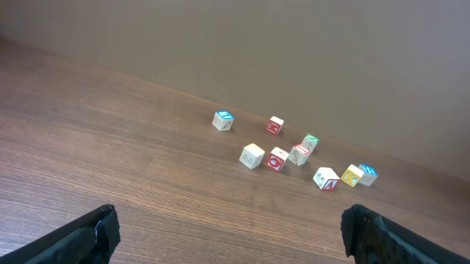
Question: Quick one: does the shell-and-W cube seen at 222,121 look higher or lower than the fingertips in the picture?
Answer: higher

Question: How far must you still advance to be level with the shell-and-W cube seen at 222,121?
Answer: approximately 38.5 cm

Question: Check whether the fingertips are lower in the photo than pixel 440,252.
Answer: no

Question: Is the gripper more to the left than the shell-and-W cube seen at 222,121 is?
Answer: no

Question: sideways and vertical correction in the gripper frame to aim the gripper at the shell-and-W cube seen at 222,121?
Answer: left 2.7 cm, down 12.5 cm

